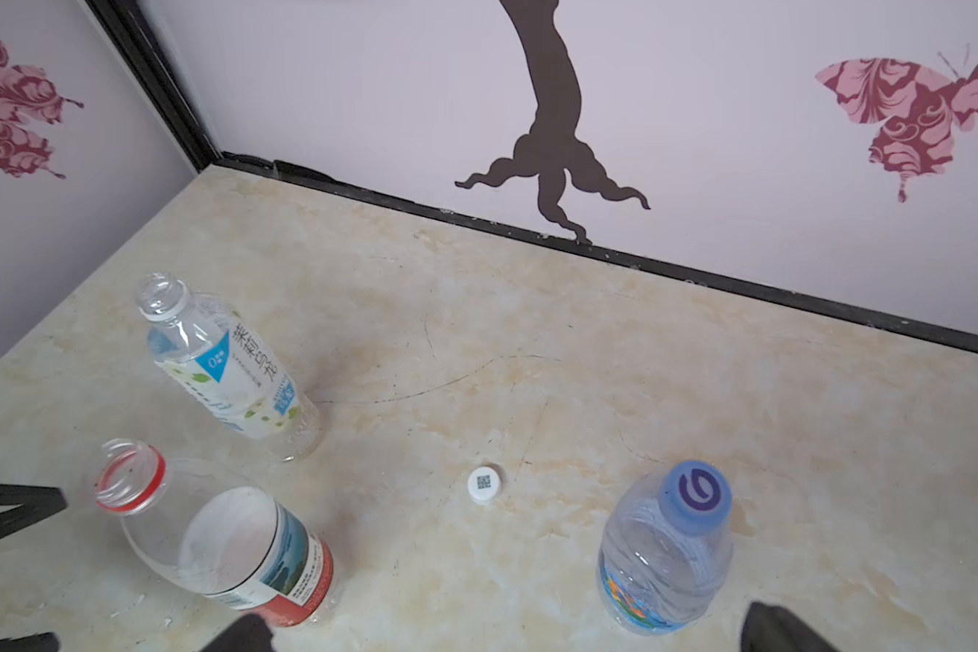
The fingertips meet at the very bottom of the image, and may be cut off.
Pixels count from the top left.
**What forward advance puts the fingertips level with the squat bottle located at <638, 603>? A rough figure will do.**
153 mm

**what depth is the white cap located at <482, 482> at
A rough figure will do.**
438 mm

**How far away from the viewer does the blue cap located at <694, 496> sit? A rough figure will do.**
232 mm

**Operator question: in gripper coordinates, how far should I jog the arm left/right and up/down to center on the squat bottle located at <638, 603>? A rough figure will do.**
Right 80 mm and down 184 mm

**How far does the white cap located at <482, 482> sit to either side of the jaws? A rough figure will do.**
Left 28 mm

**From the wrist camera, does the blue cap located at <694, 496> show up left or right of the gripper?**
Right

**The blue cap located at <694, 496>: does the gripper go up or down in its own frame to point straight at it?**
Down

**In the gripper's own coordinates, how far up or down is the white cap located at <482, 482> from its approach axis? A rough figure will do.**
Down 201 mm

